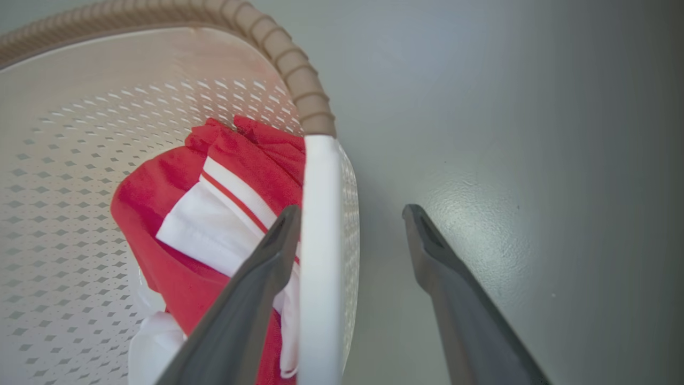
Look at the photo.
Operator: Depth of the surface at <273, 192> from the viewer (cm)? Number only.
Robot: 16
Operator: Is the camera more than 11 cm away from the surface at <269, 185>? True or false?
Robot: True
